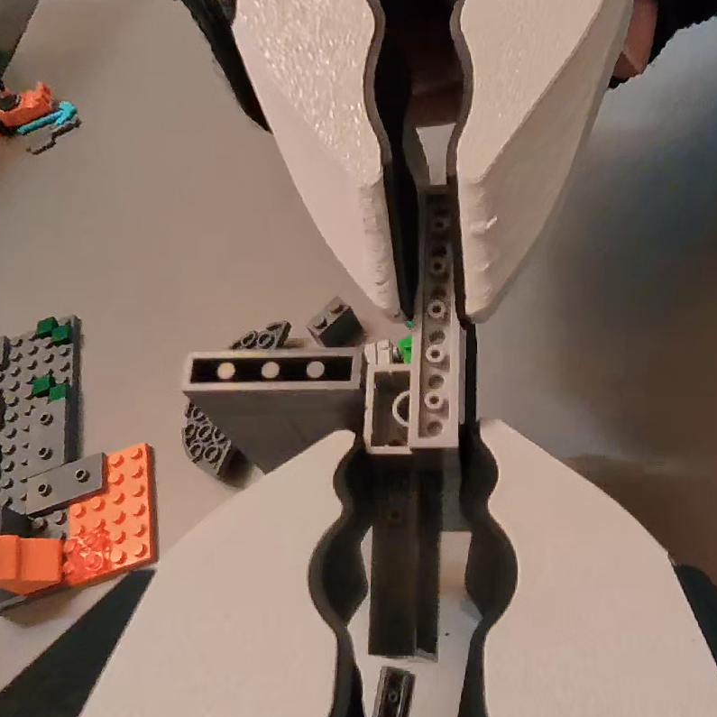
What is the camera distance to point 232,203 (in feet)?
1.13

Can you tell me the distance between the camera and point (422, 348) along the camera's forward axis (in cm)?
12.7

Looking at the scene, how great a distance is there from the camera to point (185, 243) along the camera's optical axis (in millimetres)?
340

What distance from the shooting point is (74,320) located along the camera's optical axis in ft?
1.08

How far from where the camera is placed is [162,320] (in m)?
0.32

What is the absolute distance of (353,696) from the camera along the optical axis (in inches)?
3.00

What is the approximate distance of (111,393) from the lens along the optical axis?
0.991 feet

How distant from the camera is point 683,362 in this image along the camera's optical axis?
0.22 metres

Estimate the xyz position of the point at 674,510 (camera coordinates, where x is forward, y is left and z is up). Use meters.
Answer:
(0.195, -0.090, -0.044)

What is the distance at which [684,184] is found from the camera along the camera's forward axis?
262 millimetres

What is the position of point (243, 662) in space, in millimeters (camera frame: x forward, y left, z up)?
(75, 12, -34)
